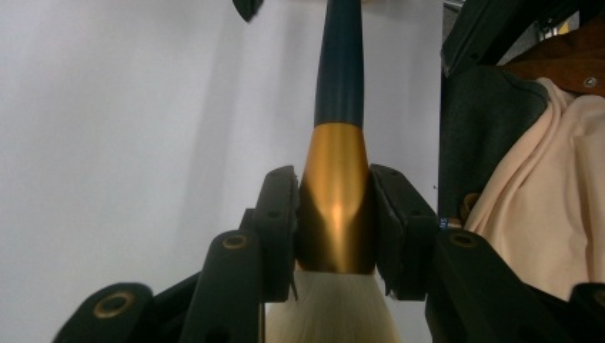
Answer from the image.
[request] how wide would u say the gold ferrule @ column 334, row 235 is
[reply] 2 cm
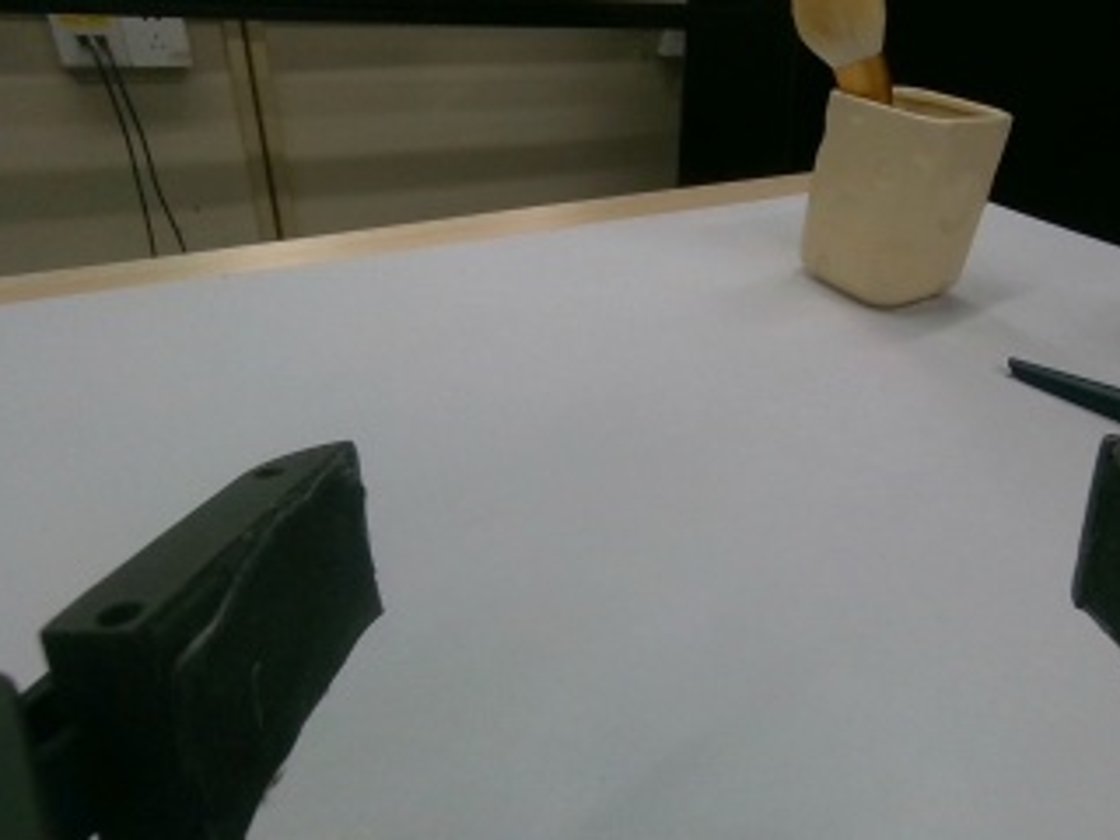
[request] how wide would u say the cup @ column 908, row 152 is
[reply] 10 cm
